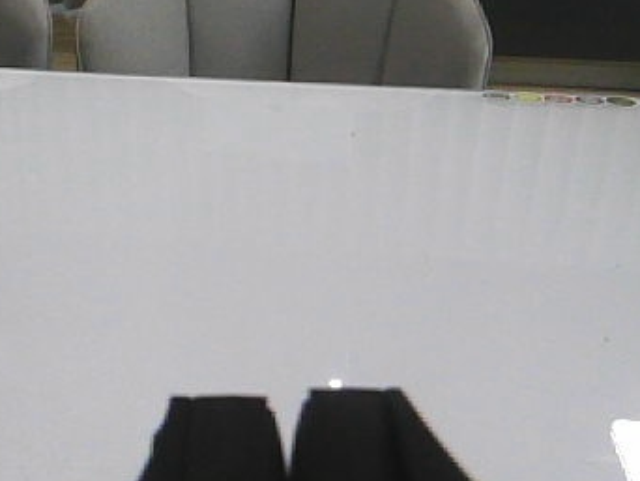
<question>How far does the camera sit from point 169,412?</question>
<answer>Approximately 40.5 cm.</answer>
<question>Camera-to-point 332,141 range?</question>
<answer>Approximately 74.2 cm.</answer>
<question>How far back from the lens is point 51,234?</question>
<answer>Approximately 57.0 cm.</answer>
